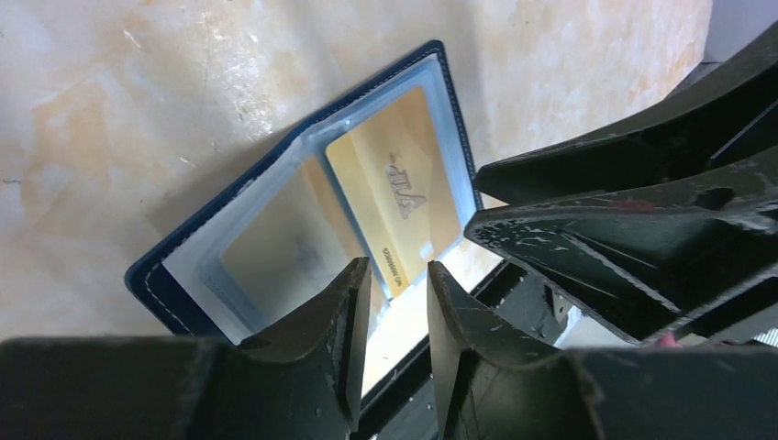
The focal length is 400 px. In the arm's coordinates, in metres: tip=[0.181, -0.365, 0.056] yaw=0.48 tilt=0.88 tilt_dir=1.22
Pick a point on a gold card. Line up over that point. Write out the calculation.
Gold card: at (384, 159)
Spot straight below the gripper: (353, 250)
Error right in the image ≈ 0.015 m
Error up in the image ≈ 0.037 m
Image right, in the arm's axes = (cos(yaw), sin(yaw)) = (cos(0.48), sin(0.48)) = (0.887, 0.462)
Image up, in the arm's axes = (-sin(yaw), cos(yaw)) = (-0.462, 0.887)
Move = error right * image right + error up * image up = 0.015 * (0.887, 0.462) + 0.037 * (-0.462, 0.887) = (-0.004, 0.040) m
Goal = tip + move = (0.181, -0.365) + (-0.004, 0.040) = (0.177, -0.325) m
Length of the move = sqrt((-0.004)^2 + 0.040^2) = 0.040 m
Lined up already (within 0.02 m)? 0.040 >= 0.02, so no
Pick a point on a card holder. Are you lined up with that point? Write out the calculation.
Card holder: at (358, 190)
Spot straight below the gripper: (353, 250)
Error right in the image ≈ 0.002 m
Error up in the image ≈ 0.026 m
Image right, in the arm's axes = (cos(yaw), sin(yaw)) = (cos(0.48), sin(0.48)) = (0.887, 0.462)
Image up, in the arm's axes = (-sin(yaw), cos(yaw)) = (-0.462, 0.887)
Move = error right * image right + error up * image up = 0.002 * (0.887, 0.462) + 0.026 * (-0.462, 0.887) = (-0.010, 0.024) m
Goal = tip + move = (0.181, -0.365) + (-0.010, 0.024) = (0.171, -0.341) m
Length of the move = sqrt((-0.010)^2 + 0.024^2) = 0.026 m
Lined up (within 0.02 m)? 0.026 >= 0.02, so no
